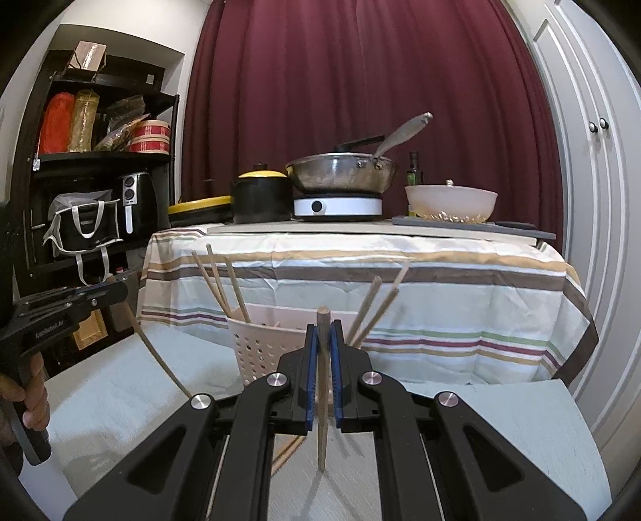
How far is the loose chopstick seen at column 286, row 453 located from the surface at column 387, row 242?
~41.0 centimeters.

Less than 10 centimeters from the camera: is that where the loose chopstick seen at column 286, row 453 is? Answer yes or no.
No.

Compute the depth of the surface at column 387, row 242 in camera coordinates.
~47.9 centimeters.

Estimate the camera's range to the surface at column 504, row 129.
~64.9 centimeters.

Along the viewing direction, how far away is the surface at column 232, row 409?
~6.8 centimeters.

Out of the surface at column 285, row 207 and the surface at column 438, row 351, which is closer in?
The surface at column 438, row 351.

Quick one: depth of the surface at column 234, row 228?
~67.0 centimeters.

